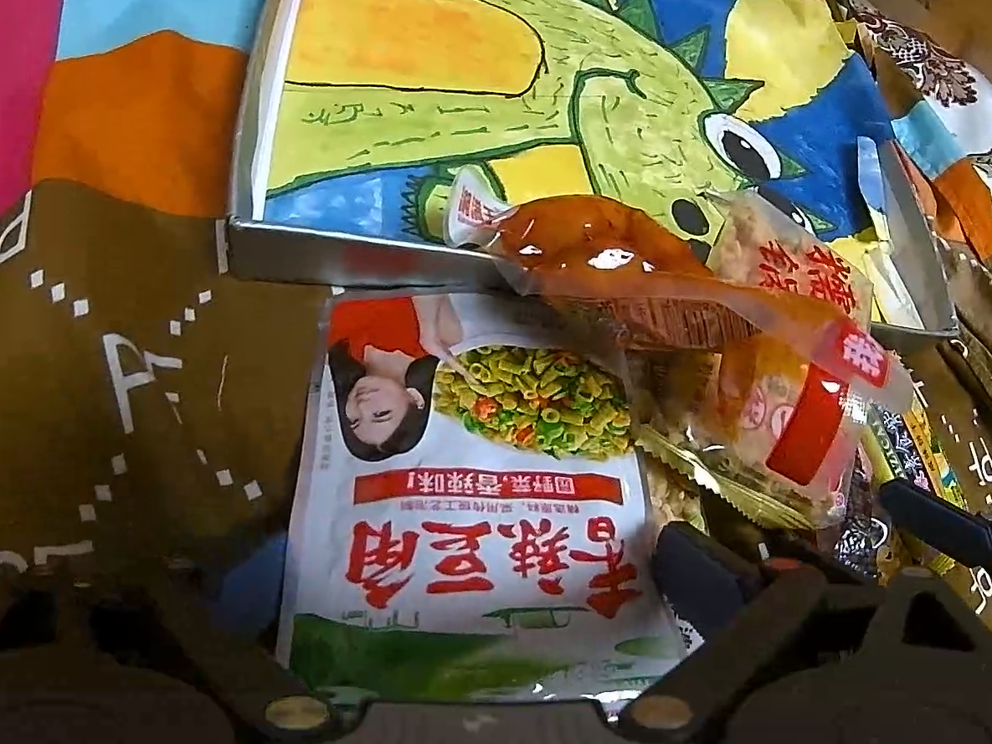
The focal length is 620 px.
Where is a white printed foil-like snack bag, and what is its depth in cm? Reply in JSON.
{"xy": [473, 540], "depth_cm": 14.1}
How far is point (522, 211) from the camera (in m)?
0.170
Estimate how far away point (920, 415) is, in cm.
23.4
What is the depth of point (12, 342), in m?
0.129
